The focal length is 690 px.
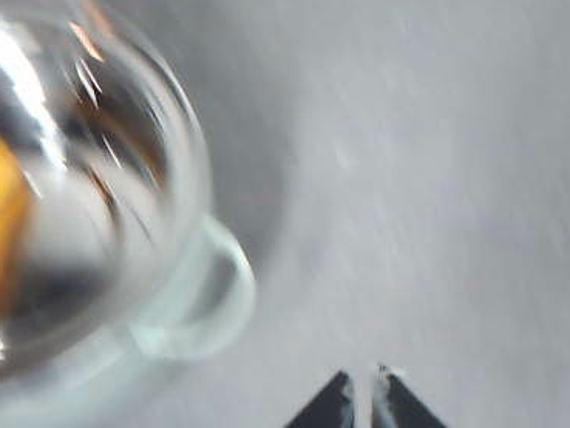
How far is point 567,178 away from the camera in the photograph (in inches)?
21.25

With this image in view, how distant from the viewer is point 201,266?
1.199 ft

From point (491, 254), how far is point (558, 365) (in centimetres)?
9.5

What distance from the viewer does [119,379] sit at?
0.379m

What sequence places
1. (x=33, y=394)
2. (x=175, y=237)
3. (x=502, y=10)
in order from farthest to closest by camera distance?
(x=502, y=10)
(x=175, y=237)
(x=33, y=394)

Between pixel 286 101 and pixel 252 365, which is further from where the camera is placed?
pixel 286 101

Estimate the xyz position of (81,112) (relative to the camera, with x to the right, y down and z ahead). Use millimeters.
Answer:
(-121, -61, 443)

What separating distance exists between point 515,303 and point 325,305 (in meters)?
0.142

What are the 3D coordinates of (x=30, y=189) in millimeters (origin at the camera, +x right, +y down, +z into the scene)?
(-156, -15, 458)

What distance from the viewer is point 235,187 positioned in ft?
1.688

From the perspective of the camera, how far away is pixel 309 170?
524 mm

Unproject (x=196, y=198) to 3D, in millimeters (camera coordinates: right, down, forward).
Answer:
(-43, -7, 357)

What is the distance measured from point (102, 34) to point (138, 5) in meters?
0.180

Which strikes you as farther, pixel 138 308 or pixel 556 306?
pixel 556 306

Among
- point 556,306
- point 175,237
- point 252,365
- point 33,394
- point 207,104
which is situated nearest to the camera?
point 33,394

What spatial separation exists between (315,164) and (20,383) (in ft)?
0.898

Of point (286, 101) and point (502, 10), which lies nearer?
point (286, 101)

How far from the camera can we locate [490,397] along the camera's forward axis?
0.469 metres

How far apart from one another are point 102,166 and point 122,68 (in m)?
0.083

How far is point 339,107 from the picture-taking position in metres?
0.546

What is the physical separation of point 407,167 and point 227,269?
0.211 metres

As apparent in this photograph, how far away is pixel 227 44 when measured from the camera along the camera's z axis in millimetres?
559

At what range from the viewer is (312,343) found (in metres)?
0.476
